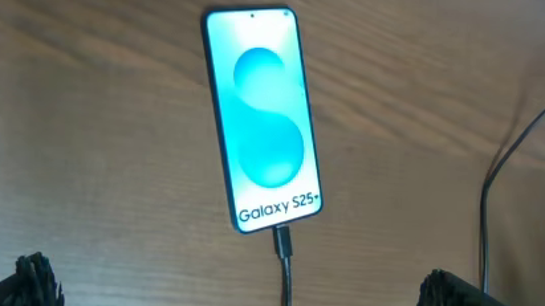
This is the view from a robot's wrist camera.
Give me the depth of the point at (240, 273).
12.4 in.
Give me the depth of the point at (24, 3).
9.3 in.
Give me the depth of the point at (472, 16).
17.6 in.
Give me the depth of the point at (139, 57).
10.7 in.
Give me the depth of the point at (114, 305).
10.6 in.
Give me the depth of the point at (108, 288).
10.5 in.
